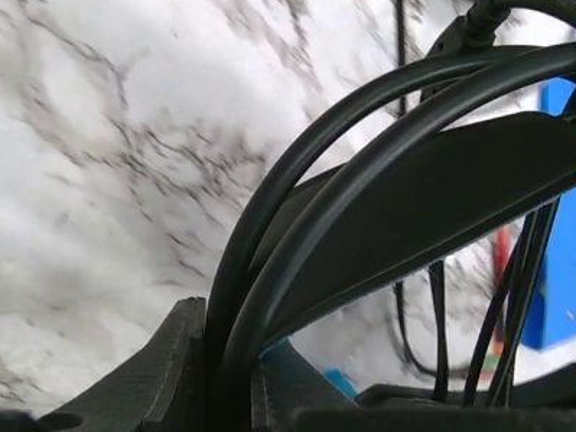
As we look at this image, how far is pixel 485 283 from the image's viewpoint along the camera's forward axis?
0.43 meters

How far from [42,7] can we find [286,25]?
11.9 cm

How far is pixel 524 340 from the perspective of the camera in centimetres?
46.5

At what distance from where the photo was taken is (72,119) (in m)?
0.23

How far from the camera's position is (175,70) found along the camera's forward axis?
0.25m

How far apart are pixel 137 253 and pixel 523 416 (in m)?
0.23

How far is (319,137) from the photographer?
0.404ft

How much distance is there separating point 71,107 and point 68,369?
11.3 centimetres

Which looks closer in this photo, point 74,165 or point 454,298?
point 74,165

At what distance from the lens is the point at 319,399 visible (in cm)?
8.1

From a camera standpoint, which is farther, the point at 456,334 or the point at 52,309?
the point at 456,334

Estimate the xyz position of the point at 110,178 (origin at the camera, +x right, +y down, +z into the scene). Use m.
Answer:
(-0.077, -0.016, 0.242)

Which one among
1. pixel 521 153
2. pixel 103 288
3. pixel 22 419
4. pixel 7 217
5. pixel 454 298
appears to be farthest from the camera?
pixel 454 298

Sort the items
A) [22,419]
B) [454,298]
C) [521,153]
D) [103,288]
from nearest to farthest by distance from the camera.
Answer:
[22,419], [521,153], [103,288], [454,298]

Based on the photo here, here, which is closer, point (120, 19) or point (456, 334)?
point (120, 19)

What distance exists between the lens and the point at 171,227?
0.26 metres

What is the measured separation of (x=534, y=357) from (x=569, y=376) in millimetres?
243

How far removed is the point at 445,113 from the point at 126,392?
7.8cm

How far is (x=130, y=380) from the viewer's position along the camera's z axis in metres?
0.09

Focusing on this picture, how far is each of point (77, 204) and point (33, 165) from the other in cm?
2.4

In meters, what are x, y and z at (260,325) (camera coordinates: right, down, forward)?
(-0.005, 0.019, 0.098)

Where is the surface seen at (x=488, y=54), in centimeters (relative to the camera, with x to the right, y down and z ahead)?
(4.6, -3.7, 13.5)

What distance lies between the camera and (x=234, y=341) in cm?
9.9
